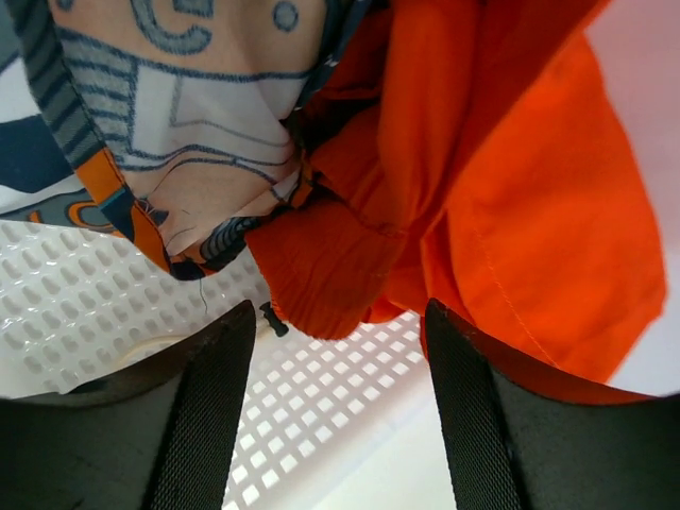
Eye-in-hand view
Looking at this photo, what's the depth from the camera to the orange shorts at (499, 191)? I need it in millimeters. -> 173 millimeters
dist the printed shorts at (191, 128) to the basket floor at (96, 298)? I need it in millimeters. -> 152 millimeters
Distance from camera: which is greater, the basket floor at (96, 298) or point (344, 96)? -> The basket floor at (96, 298)
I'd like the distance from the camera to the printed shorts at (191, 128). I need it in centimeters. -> 11.7 centimeters
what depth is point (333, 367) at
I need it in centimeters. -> 23.7 centimeters
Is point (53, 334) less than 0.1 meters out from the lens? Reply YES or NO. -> NO
